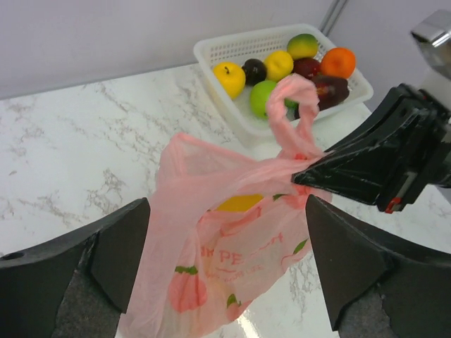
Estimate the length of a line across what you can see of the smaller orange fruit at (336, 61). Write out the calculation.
Actual span ≈ 7.1 cm
Endpoints: (323, 59), (355, 65)
Span in pixels = √((355 - 323)² + (65 - 59)²) = 33 px
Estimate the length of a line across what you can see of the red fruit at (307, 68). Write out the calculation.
Actual span ≈ 6.3 cm
Endpoints: (293, 68), (320, 68)
Span in pixels = 320 - 293 = 27 px
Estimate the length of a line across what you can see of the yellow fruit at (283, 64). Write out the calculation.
Actual span ≈ 6.5 cm
Endpoints: (267, 67), (293, 63)
Span in pixels = √((293 - 267)² + (67 - 63)²) = 26 px
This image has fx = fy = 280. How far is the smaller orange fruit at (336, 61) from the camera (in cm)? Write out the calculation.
Distance = focal length × actual span / span in pixels = 280 × 7.1 / 33 = 60.2 cm
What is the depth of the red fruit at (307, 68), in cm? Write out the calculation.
Distance = focal length × actual span / span in pixels = 280 × 6.3 / 27 = 65.3 cm
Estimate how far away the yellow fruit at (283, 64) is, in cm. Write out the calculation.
Distance = focal length × actual span / span in pixels = 280 × 6.5 / 26 = 70.0 cm
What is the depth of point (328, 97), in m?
0.558
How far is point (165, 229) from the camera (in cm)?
26.8
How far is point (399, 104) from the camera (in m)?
0.226
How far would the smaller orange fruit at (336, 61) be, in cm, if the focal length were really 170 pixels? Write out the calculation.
Distance = focal length × actual span / span in pixels = 170 × 7.1 / 33 = 36.6 cm
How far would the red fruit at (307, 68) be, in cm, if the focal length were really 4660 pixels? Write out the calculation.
Distance = focal length × actual span / span in pixels = 4660 × 6.3 / 27 = 1087.3 cm
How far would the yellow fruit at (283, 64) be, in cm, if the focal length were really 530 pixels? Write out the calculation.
Distance = focal length × actual span / span in pixels = 530 × 6.5 / 26 = 132.5 cm
